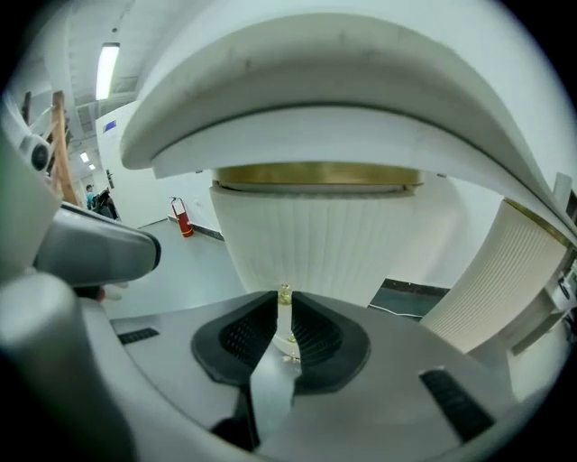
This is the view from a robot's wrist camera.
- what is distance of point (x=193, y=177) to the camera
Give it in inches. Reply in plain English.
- That's 42.1 inches.
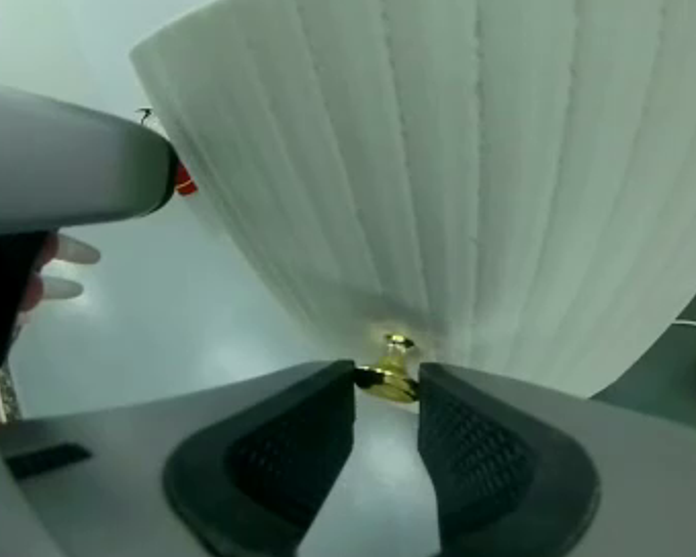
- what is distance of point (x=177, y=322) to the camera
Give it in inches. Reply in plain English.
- That's 40.3 inches.
